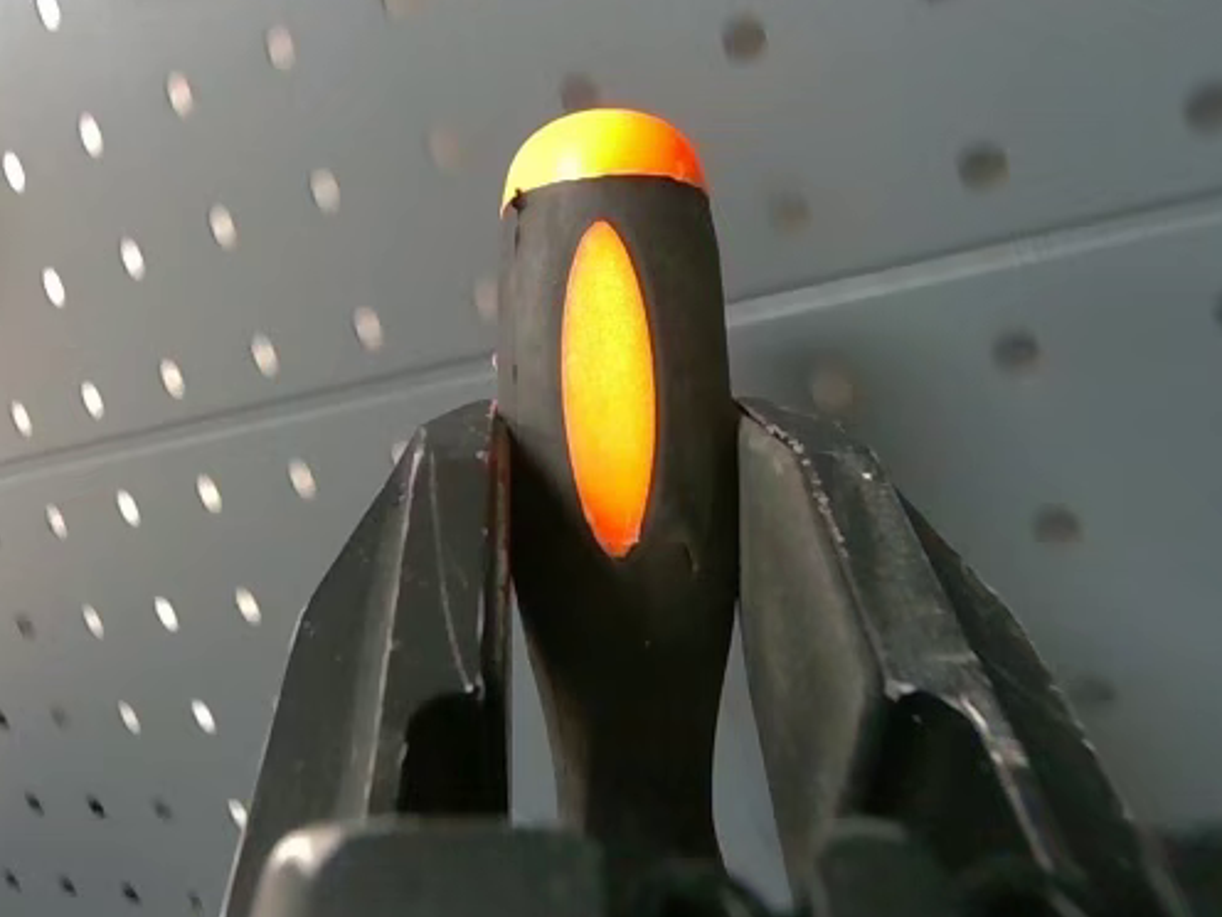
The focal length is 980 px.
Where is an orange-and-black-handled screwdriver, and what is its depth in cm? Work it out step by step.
Position in the image: (617, 405)
Opposite edges: (617, 112), (617, 854)
Size in pixels = 854 − 112 = 742 px
True size ≈ 7.4 cm
Depth = focal length × true size / size in pixels = 980 × 7.4 / 742 = 9.8 cm
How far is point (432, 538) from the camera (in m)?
0.077
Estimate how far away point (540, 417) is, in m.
0.095
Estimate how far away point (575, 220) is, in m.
0.099
